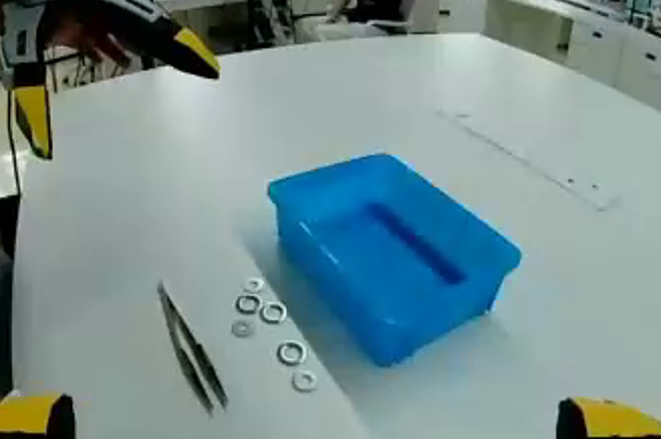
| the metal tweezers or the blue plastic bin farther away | the blue plastic bin |
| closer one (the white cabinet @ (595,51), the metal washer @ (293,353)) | the metal washer |
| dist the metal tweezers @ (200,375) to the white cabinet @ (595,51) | 108.7 inches |
